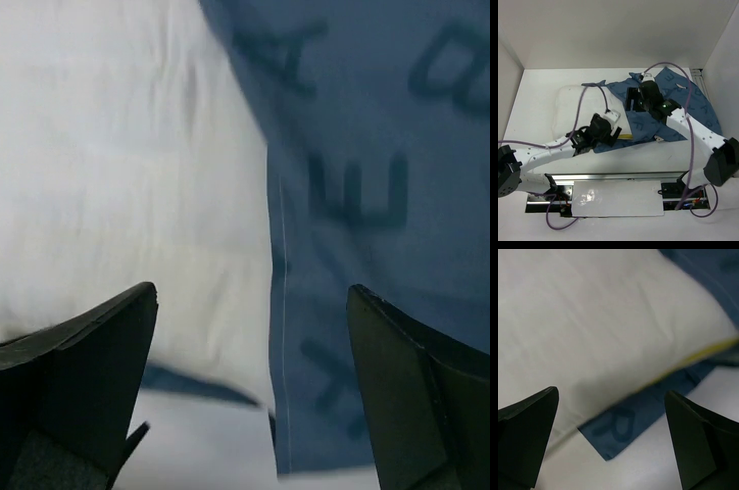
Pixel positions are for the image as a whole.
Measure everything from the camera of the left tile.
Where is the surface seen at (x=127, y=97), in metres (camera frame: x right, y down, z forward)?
(-0.093, -0.117, 0.322)

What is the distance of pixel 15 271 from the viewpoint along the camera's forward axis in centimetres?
35.9

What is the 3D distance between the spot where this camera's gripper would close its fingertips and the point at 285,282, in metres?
0.129

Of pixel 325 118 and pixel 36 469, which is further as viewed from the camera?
pixel 325 118

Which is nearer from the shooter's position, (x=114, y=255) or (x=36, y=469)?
(x=36, y=469)

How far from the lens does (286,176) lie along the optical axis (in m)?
0.272

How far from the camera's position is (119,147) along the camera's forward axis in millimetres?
325

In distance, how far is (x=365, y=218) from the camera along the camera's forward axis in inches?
10.34

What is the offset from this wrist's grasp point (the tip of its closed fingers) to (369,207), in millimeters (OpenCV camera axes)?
(80, -44, 113)

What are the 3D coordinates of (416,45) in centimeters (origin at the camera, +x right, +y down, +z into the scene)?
(11.0, -12.8, 25.0)

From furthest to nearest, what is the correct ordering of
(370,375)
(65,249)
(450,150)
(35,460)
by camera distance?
1. (65,249)
2. (450,150)
3. (370,375)
4. (35,460)

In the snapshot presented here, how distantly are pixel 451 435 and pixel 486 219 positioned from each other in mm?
217

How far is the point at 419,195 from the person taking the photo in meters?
0.253

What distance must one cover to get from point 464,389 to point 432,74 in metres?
0.245

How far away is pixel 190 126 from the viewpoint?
0.305 meters

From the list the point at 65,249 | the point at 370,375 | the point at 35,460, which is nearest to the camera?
the point at 35,460

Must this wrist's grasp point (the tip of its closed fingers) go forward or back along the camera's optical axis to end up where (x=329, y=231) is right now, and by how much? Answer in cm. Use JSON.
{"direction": "forward", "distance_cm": 11.8}

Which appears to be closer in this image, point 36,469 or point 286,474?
point 36,469

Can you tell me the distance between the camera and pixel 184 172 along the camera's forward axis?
0.308 m

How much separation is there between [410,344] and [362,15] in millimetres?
249

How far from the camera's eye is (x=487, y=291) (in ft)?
0.794

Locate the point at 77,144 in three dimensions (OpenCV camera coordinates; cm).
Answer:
(-13.9, -8.3, 33.9)

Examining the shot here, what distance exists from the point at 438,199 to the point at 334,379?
136mm

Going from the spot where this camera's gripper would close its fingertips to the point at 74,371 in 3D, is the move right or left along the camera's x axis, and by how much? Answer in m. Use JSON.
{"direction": "left", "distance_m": 0.039}

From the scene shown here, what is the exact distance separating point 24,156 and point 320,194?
261 millimetres

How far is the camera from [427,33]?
248mm

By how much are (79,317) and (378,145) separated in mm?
217
